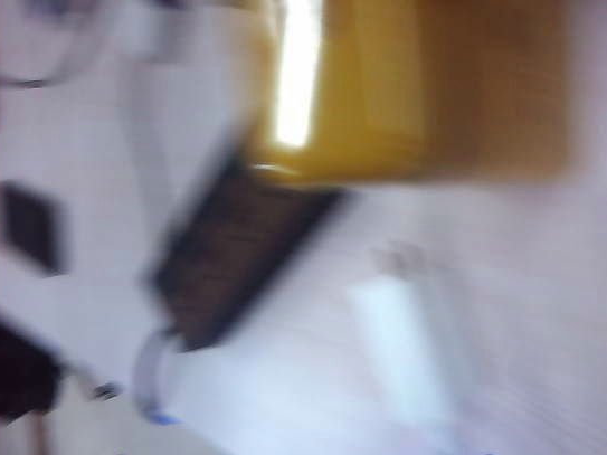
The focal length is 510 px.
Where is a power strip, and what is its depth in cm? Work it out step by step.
Position in the image: (236, 263)
Endpoints: (194, 211), (274, 279)
Size in pixels = sqrt((274 - 194)**2 + (279 - 211)**2) = 105 px
Real size ~ 6.9 cm
Distance = focal length * real size / size in pixels = 510 * 6.9 / 105 = 33.5 cm
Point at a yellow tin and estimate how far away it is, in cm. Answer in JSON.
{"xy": [414, 91], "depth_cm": 12.2}
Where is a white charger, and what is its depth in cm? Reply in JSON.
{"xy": [397, 352], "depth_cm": 28.8}
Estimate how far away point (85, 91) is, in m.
0.46
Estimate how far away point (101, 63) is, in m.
0.44
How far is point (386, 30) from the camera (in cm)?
11.4
